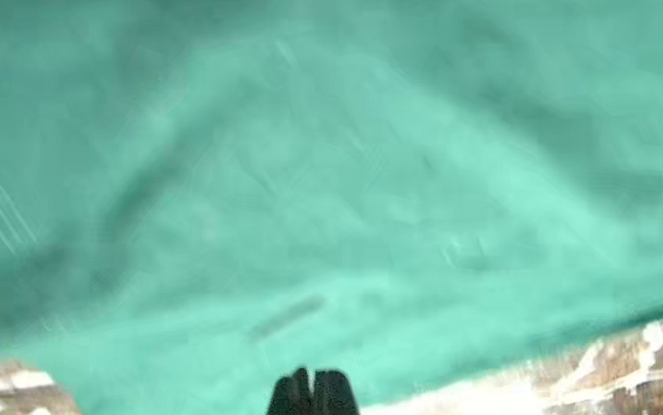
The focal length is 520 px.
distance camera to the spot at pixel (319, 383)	9.3cm.
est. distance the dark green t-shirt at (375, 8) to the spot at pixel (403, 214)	7.0cm.
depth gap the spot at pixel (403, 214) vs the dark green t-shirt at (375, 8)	5.4cm.
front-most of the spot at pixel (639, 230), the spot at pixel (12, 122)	The spot at pixel (12, 122).
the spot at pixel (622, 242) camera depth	21.1cm.
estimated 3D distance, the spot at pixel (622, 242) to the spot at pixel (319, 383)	16.3cm.
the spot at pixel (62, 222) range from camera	13.9cm.
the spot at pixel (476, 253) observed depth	19.2cm.
